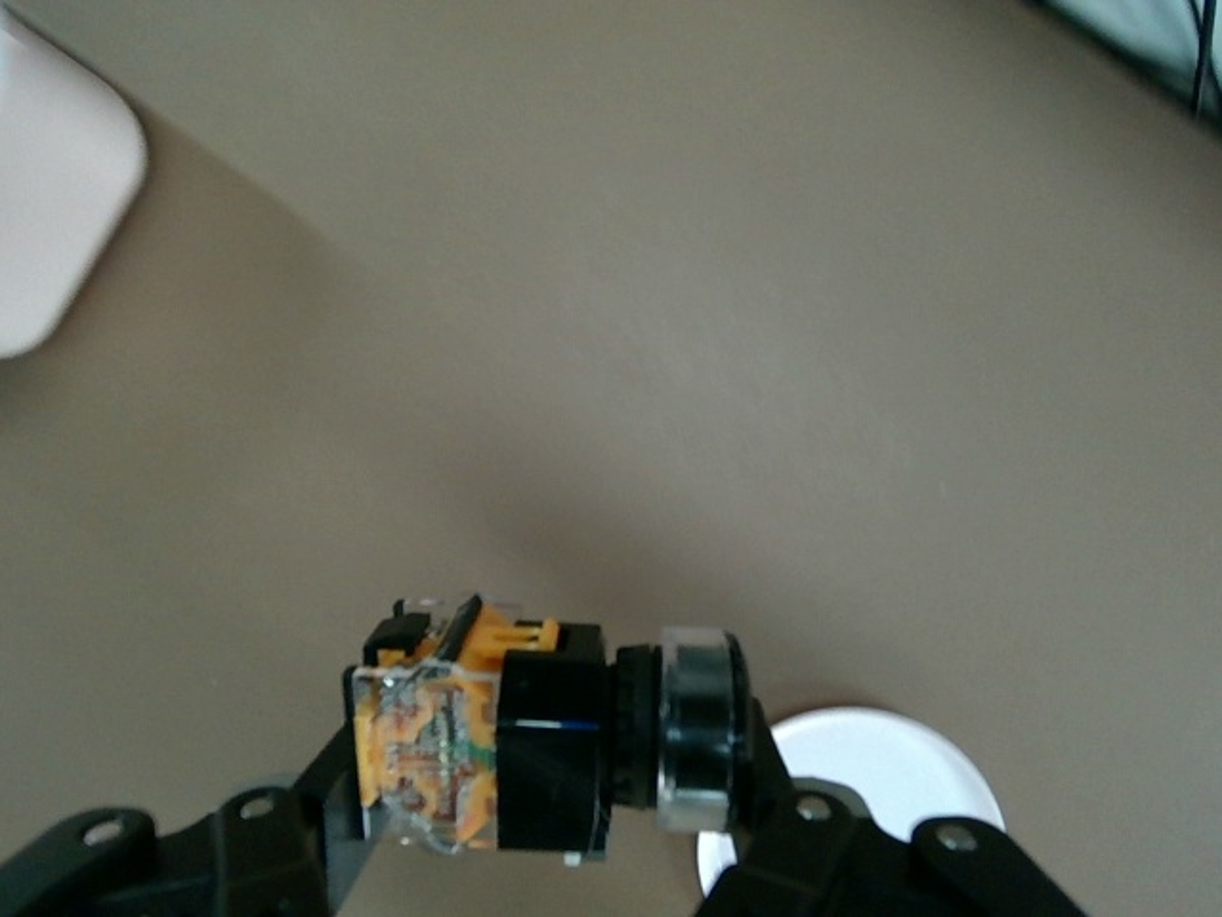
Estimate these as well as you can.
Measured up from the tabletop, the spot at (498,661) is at 34 centimetres.
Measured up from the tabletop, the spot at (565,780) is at 35 centimetres.
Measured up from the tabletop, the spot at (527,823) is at 35 centimetres.
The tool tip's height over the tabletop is 31 centimetres.
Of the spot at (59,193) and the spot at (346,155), the spot at (59,193) is higher.
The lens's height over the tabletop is 47 centimetres.
